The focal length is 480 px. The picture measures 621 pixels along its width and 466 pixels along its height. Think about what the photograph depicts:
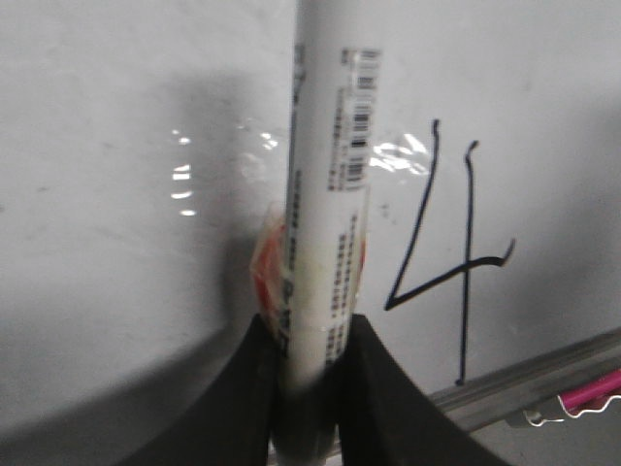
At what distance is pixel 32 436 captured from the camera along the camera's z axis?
117 mm

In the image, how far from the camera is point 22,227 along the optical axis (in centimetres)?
10.6

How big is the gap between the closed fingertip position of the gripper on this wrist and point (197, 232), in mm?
41

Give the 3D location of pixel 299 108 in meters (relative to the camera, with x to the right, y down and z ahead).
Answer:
(-0.002, -0.019, 0.085)

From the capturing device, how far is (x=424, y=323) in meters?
0.171

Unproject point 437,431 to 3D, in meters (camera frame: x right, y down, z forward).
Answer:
(0.018, 0.032, 0.070)

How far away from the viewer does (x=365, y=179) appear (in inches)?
3.55

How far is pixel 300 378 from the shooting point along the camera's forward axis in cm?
10.1

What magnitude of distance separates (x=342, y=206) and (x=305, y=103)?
2.0cm

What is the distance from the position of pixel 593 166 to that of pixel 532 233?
0.040 m

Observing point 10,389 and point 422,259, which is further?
point 422,259

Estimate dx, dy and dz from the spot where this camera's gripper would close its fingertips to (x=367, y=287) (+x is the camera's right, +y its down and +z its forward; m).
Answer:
(0.019, -0.009, 0.039)

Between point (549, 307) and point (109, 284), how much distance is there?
0.174m

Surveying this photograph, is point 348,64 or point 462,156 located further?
point 462,156

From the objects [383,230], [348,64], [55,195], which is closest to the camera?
[348,64]

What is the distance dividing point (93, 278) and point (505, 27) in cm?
14.6

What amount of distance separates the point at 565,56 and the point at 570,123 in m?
0.025

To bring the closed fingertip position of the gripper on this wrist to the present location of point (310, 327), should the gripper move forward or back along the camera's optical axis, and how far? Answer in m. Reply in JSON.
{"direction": "back", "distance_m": 0.020}

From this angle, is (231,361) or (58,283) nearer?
(231,361)

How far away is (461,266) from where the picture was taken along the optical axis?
173 mm

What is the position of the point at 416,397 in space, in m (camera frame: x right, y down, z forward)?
(0.018, 0.030, 0.080)

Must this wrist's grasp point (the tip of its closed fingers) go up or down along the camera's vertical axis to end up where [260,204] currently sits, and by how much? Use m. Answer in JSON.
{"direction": "up", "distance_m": 0.036}

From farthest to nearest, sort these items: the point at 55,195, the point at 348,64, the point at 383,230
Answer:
the point at 383,230 > the point at 55,195 > the point at 348,64

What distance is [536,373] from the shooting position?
20.4 cm

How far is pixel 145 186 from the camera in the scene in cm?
11.6

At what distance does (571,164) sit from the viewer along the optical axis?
0.624 ft

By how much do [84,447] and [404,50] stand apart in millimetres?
139
